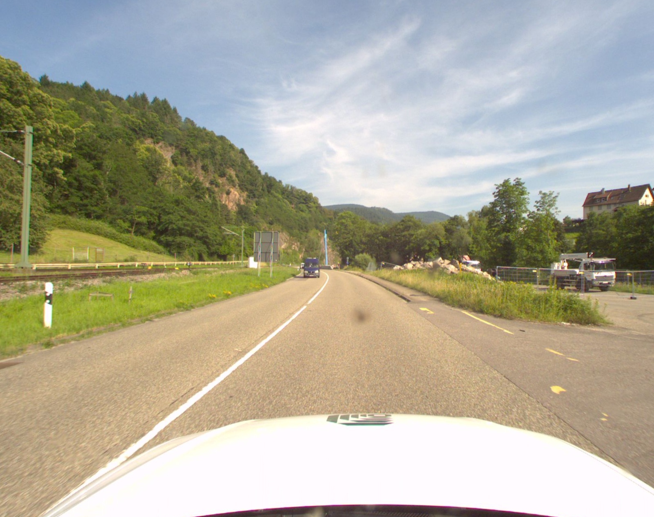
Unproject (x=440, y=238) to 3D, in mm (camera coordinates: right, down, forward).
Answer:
(21140, -3516, 71951)

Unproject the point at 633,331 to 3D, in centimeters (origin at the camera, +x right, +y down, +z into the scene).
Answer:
(839, 198, 1021)

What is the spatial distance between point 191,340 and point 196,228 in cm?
7709

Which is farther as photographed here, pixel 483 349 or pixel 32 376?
pixel 483 349

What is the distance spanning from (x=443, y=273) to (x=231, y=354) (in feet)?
67.8

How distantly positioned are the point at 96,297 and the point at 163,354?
937 centimetres

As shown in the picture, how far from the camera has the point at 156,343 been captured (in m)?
8.52

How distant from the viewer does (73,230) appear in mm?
74346

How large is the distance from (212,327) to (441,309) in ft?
24.8

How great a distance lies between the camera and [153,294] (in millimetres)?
17715

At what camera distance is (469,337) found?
803cm

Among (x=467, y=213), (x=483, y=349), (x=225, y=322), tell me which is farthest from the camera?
(x=467, y=213)

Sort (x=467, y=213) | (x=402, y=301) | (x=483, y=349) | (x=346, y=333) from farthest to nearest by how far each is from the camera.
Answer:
(x=467, y=213), (x=402, y=301), (x=346, y=333), (x=483, y=349)

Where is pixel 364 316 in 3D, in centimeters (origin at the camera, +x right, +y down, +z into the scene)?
(114, 172, 1174)

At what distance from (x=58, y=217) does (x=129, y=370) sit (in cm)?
8093

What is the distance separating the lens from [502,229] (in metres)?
55.8

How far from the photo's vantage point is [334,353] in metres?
6.87

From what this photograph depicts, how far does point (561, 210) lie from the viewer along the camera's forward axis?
157 feet

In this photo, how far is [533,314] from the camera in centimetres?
1187

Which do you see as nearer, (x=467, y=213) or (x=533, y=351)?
(x=533, y=351)

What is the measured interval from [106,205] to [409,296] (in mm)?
81185

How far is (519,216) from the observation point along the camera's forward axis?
53961 millimetres
